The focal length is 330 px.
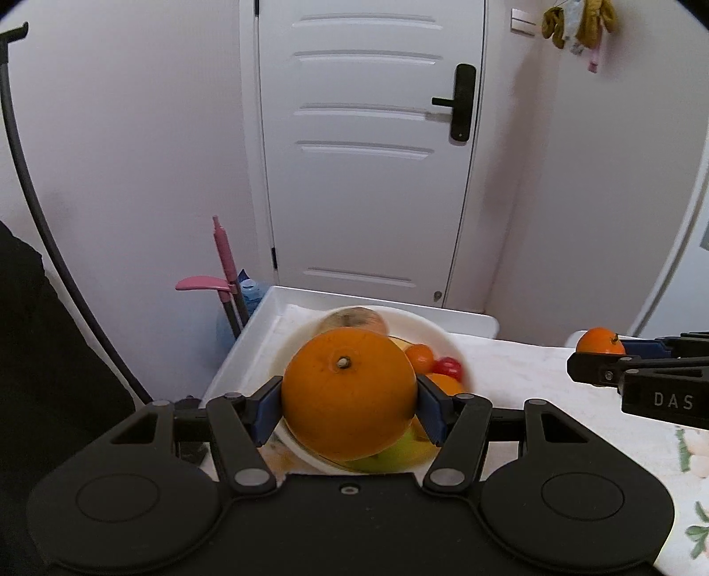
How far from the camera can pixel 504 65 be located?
29.90 inches

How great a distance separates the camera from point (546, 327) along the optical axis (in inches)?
29.46

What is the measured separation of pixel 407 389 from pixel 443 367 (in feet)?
0.60

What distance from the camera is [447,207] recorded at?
3.721ft

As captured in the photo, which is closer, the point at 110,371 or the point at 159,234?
the point at 110,371

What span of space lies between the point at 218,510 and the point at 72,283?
17.55 inches

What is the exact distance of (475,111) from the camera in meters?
0.89

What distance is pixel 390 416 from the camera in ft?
0.40

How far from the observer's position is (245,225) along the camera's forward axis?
122.8cm

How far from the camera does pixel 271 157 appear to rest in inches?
44.56

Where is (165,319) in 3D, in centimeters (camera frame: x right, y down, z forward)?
(-51.5, 3.2, 82.2)

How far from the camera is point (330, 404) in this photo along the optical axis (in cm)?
11.9

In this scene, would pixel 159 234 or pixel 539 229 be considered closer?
pixel 159 234

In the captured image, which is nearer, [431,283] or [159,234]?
[159,234]

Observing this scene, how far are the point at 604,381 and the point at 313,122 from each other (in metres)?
1.16

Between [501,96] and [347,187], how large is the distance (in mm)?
650

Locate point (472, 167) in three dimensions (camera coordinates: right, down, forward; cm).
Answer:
(42.4, -48.6, 101.7)
